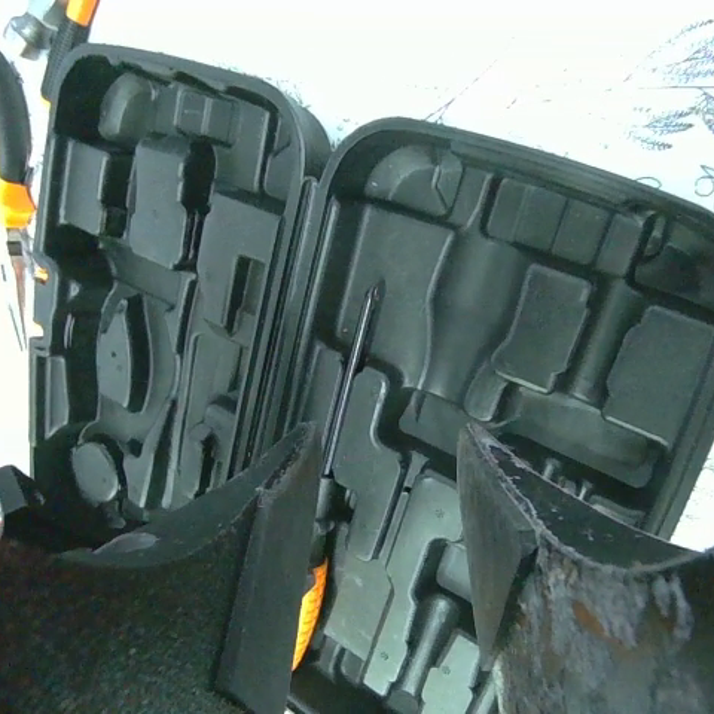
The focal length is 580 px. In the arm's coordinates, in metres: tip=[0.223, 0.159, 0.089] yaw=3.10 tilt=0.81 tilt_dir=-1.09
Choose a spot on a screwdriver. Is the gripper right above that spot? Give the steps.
Screwdriver: pixel (69, 30)
Going straight down, the gripper lands at: (475, 385)
Gap right in the image ≈ -0.214 m
Gap up in the image ≈ 0.153 m
Image right, in the arm's axes = (cos(yaw), sin(yaw)) = (cos(3.10), sin(3.10)) = (-0.999, 0.042)
Image up, in the arm's axes = (-sin(yaw), cos(yaw)) = (-0.042, -0.999)
Move = gap right × image right + gap up × image up = -0.214 × (-0.999, 0.042) + 0.153 × (-0.042, -0.999) = (0.207, -0.162) m
Target = tip + move = (0.223, 0.159) + (0.207, -0.162) = (0.430, -0.003) m
Length of the move = √(0.207² + (-0.162)²) = 0.263 m
Lined up (within 0.02 m)? 0.263 ≥ 0.02, so no
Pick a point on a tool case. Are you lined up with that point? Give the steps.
Tool case: pixel (568, 308)
Going straight down, the gripper lands at: (475, 385)
Gap right in the image ≈ 0.032 m
Gap up in the image ≈ 0.029 m
Image right, in the arm's axes = (cos(yaw), sin(yaw)) = (cos(3.10), sin(3.10)) = (-0.999, 0.042)
Image up, in the arm's axes = (-sin(yaw), cos(yaw)) = (-0.042, -0.999)
Move = gap right × image right + gap up × image up = 0.032 × (-0.999, 0.042) + 0.029 × (-0.042, -0.999) = (-0.033, -0.028) m
Target = tip + move = (0.223, 0.159) + (-0.033, -0.028) = (0.190, 0.131) m
Length of the move = √((-0.033)² + (-0.028)²) = 0.043 m
Lined up (within 0.02 m)? 0.043 ≥ 0.02, so no
